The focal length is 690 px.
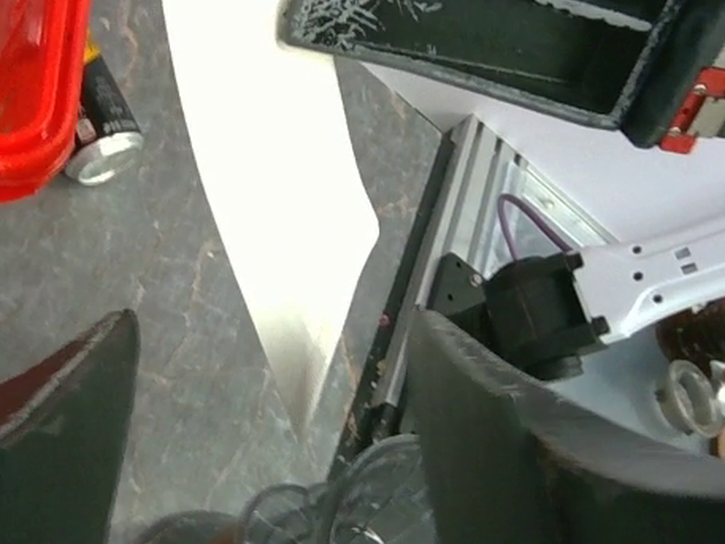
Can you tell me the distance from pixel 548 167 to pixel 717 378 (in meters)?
0.318

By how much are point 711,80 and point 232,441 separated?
37.5 cm

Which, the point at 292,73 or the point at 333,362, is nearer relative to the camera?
the point at 292,73

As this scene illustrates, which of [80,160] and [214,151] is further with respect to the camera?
[80,160]

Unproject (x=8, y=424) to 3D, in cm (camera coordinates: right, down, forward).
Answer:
(-4.3, 1.9, 8.0)

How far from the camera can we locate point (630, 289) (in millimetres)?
480

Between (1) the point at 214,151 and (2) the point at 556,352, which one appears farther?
(2) the point at 556,352

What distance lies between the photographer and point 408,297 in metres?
0.613

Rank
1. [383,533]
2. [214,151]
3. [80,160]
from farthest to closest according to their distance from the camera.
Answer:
[80,160]
[383,533]
[214,151]

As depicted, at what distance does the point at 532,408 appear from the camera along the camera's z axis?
9.4 centimetres

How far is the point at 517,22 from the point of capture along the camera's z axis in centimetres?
16.0

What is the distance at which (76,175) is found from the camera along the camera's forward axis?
426 millimetres

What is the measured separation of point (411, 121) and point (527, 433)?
2.155 ft

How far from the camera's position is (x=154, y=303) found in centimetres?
45.3

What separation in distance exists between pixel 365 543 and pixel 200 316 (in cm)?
21.8

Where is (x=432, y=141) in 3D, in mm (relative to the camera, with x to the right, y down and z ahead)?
(71, -137, 728)

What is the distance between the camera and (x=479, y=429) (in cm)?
9.8

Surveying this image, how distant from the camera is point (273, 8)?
0.488ft

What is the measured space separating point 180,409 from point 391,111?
39.4cm

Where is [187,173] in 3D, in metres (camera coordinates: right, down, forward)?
(-0.134, -0.075, 0.511)

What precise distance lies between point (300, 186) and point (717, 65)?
0.300 feet

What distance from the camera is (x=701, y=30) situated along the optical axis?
145 mm

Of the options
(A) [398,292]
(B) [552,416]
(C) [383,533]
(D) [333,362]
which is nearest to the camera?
(B) [552,416]
